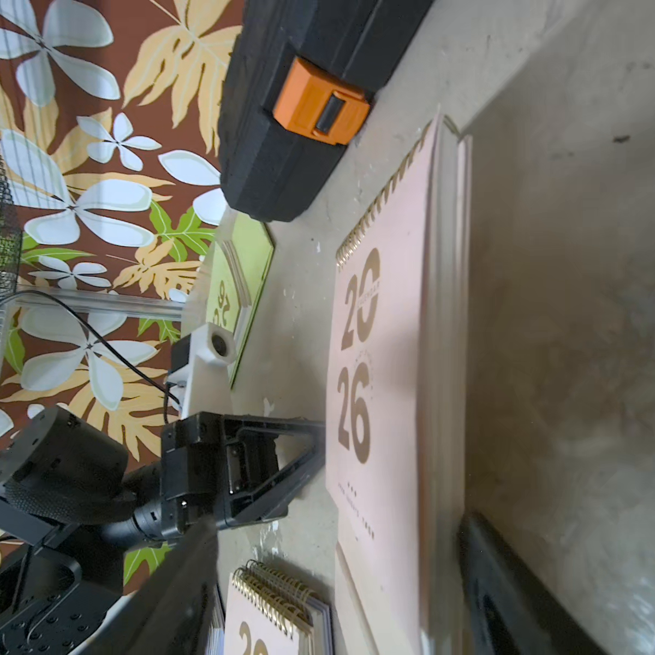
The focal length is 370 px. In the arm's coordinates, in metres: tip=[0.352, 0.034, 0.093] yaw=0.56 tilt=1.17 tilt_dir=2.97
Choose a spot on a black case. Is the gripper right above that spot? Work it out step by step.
Black case: pixel (346, 35)
Spot straight below the gripper: (534, 499)
Gap right in the image ≈ -0.046 m
Gap up in the image ≈ 0.207 m
Image right, in the arm's axes = (cos(yaw), sin(yaw)) = (cos(0.56), sin(0.56)) = (0.847, 0.531)
Image up, in the arm's axes = (-sin(yaw), cos(yaw)) = (-0.531, 0.847)
Move = gap right · image right + gap up · image up = -0.046 · (0.847, 0.531) + 0.207 · (-0.531, 0.847) = (-0.149, 0.151) m
Goal = tip + move = (0.352, 0.034) + (-0.149, 0.151) = (0.203, 0.185) m
Length of the move = √((-0.149)² + 0.151²) = 0.212 m
Lined up (within 0.02 m)? 0.212 ≥ 0.02, so no
